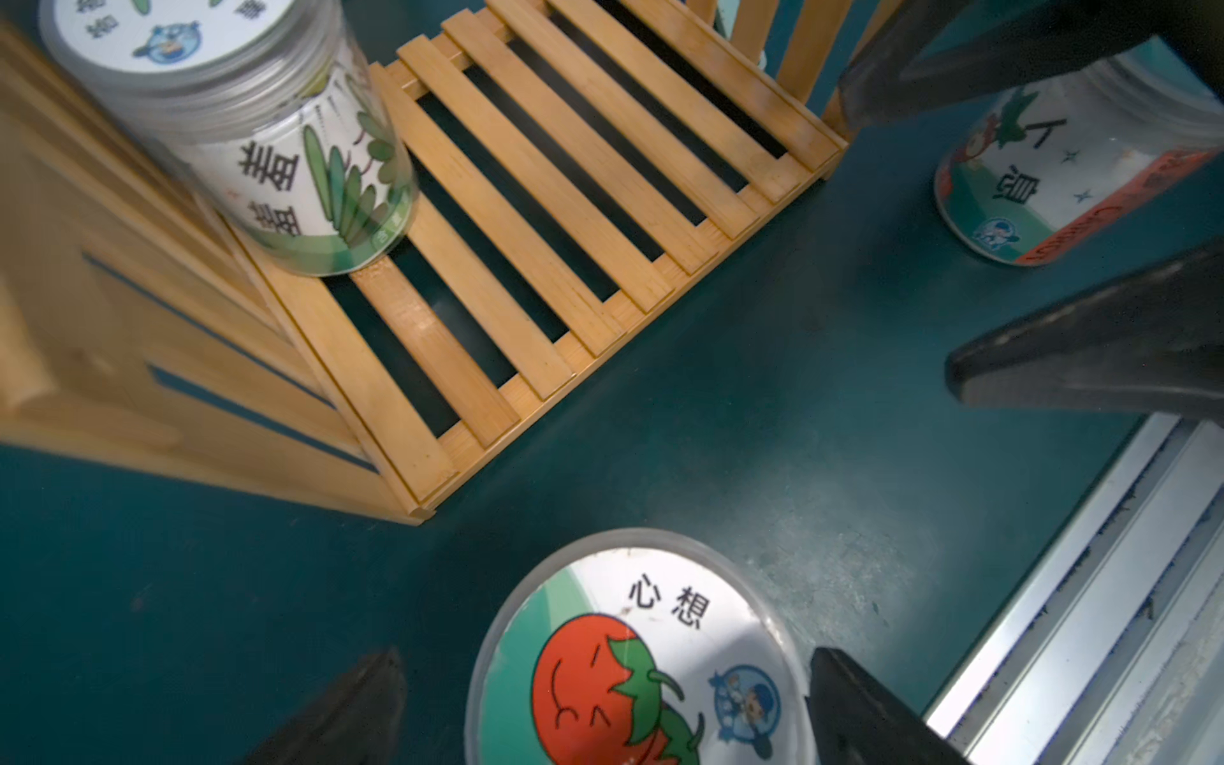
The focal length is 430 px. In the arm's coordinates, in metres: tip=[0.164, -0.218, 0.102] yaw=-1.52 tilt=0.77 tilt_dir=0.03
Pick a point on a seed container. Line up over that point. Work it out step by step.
Seed container: at (635, 662)
Spot straight below the gripper: (603, 660)
Offset right in the picture ~ 0.007 m
Offset up in the picture ~ 0.000 m
Picture right, in the arm's axes = (cos(yaw), sin(yaw)) = (cos(-1.52), sin(-1.52)) = (0.051, -0.999)
Picture up, in the arm's axes = (-sin(yaw), cos(yaw)) = (0.999, 0.051)
Move = offset right * picture right + offset up * picture up = 0.007 * (0.051, -0.999) + 0.000 * (0.999, 0.051) = (0.000, -0.007) m
New position = tip + move = (0.164, -0.218) + (0.000, -0.007) = (0.164, -0.225) m
Length of the move = sqrt(0.000**2 + (-0.007)**2) = 0.007 m
Lined up to begin with (within 0.02 m)? 0.007 < 0.02, so yes
